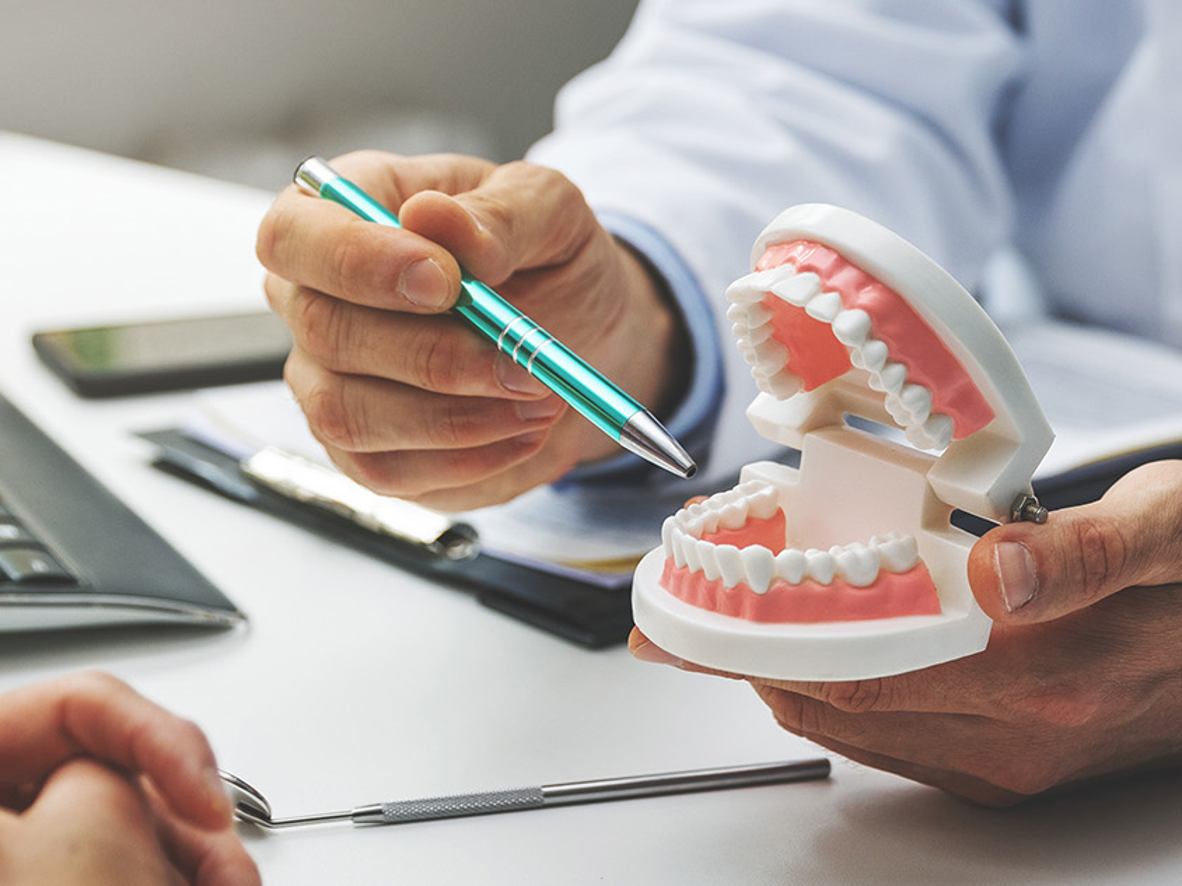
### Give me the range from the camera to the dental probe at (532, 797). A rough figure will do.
Roughly 60 cm.

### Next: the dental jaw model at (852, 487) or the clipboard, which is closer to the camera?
The dental jaw model.

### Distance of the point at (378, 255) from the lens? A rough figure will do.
Roughly 65 cm.

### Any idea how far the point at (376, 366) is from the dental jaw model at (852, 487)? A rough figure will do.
Roughly 18 cm.

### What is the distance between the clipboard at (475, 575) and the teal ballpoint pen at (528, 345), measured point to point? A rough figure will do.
Roughly 12 cm.

